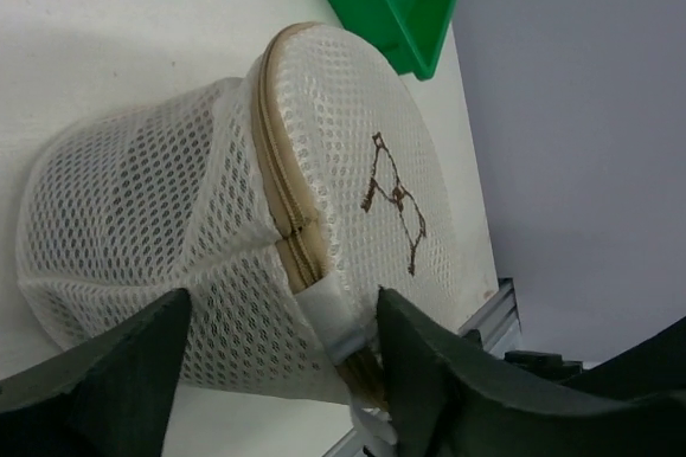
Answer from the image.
**What advance is still needed to bring the fingertips level with the laundry bag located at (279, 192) (millimeters)? Reply in plain English.**
About 6mm along the axis.

